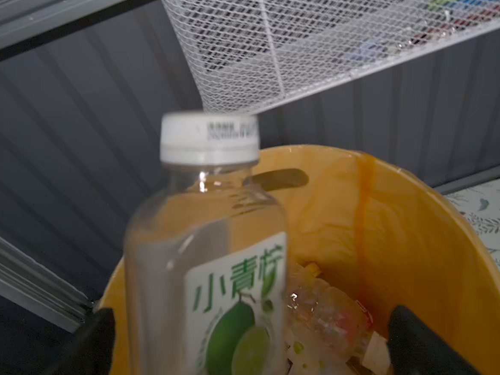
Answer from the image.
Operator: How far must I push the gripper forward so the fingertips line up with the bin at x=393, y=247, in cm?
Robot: 13.9 centimeters
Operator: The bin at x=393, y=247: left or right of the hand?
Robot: right
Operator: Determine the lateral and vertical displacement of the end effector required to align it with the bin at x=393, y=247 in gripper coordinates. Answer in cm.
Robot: right 13.2 centimeters / down 10.0 centimeters
